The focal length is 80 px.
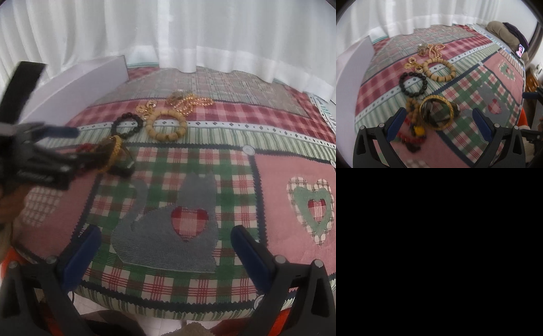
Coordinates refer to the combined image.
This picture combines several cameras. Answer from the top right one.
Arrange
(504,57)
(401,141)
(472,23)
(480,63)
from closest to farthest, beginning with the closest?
(401,141) → (480,63) → (504,57) → (472,23)

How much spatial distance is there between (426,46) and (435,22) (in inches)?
13.11

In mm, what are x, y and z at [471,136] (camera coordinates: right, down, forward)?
(70, 108, 136)

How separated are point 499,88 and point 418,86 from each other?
0.249m

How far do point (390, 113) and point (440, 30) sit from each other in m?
0.461

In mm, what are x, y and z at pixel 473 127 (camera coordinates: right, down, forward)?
(77, 91, 147)

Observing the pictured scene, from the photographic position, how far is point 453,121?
6.04 inches

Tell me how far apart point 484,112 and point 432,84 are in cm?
14.8

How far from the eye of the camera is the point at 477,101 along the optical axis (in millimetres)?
181

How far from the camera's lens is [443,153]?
0.115 meters

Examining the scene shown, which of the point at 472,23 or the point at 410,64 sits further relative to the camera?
the point at 472,23

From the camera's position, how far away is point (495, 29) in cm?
51.1

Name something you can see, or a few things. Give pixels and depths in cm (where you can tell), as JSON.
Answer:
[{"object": "black bead bracelet", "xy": [413, 84]}, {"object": "tangled gold bead necklace", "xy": [434, 50]}, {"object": "larger tan wooden bead bracelet", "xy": [439, 69]}, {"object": "gold bangle", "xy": [437, 113]}, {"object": "patchwork quilt", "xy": [465, 80], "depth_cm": 21.1}]

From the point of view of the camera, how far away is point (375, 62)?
23.1 centimetres

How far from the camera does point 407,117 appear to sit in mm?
146

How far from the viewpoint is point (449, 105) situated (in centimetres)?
13.1

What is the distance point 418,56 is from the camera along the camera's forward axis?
9.84 inches

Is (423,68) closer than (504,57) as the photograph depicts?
Yes
